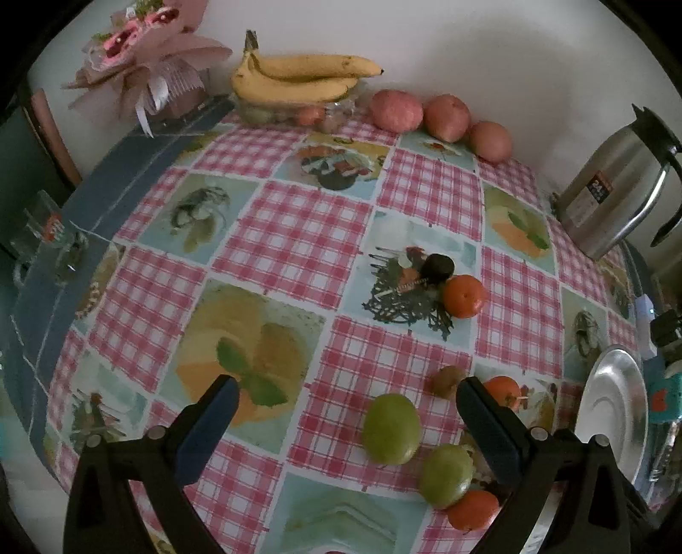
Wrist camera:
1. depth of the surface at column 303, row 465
roughly 16.1 centimeters
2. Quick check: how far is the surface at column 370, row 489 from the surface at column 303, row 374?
roughly 10.3 centimeters
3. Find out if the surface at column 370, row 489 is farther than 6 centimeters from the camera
yes
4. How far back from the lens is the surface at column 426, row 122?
roughly 31.9 centimeters
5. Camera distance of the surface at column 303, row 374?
roughly 18.9 centimeters
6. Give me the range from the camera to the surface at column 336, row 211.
roughly 25.2 centimeters
